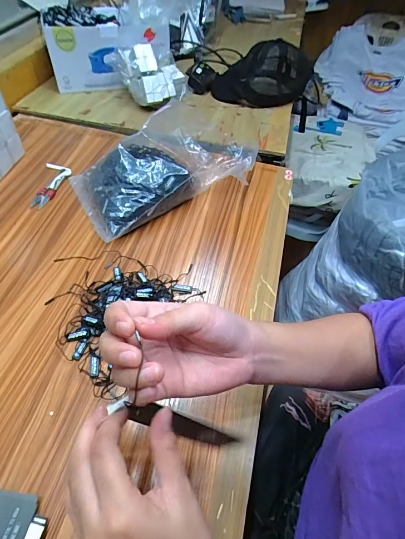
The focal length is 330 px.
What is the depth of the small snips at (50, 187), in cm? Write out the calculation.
Opposite edges: (55, 164), (39, 209)
Real size ≈ 8.5 cm
Size in the image = √((55 − 39)² + (209 − 164)²) = 48 px
Distance = focal length × real size / size in the image = 330 × 8.5 / 48 = 58.4 cm
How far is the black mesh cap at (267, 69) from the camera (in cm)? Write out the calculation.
Opposite edges: (215, 76), (311, 76)
Real size ≈ 22.5 cm
Size in the image = 311 − 215 = 96 px
Distance = focal length × real size / size in the image = 330 × 22.5 / 96 = 77.3 cm
